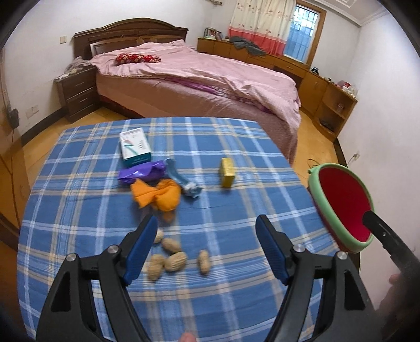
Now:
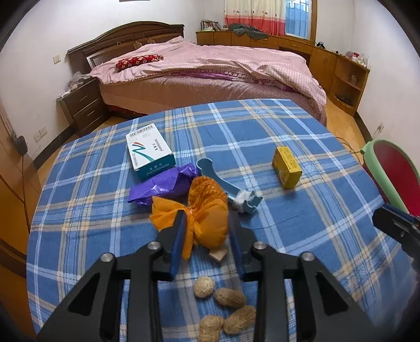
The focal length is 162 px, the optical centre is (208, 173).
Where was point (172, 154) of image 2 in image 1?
[150, 153]
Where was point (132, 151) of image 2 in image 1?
[123, 146]
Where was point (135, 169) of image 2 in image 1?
[124, 159]
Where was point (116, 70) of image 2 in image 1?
[115, 63]
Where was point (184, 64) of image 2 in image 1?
[177, 71]
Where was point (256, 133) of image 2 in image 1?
[214, 146]
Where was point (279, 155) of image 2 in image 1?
[222, 163]
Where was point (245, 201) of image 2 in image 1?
[190, 188]
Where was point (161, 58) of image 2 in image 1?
[159, 60]
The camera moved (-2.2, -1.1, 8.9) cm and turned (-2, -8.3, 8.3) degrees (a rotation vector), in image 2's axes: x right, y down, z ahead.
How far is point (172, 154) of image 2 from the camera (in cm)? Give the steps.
In image 1: (150, 153)
Lens distortion: small
Corrected for the turn = (150, 153) rotated by (2, 8.3, -8.3) degrees = (173, 155)
Parallax in x = 173 - 172 = 1 px, too small to triangulate
Depth ≈ 18.1 cm
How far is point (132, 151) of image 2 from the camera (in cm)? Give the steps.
In image 1: (123, 146)
Lens distortion: too large to triangulate
Depth ≈ 18.9 cm
